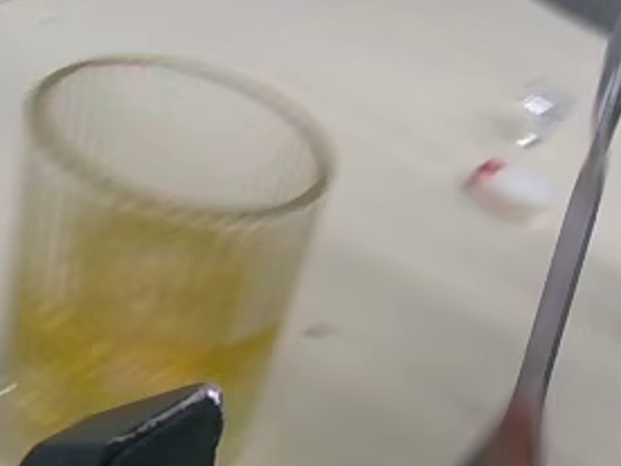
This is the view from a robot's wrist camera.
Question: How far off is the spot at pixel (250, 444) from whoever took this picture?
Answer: 26.5 cm

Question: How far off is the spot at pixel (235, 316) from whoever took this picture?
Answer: 21.1 cm

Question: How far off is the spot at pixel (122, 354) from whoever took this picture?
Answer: 21.4 cm

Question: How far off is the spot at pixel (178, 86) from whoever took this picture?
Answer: 24.3 cm

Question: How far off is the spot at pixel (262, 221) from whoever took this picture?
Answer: 19.9 cm

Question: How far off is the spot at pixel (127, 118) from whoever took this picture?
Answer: 23.6 cm

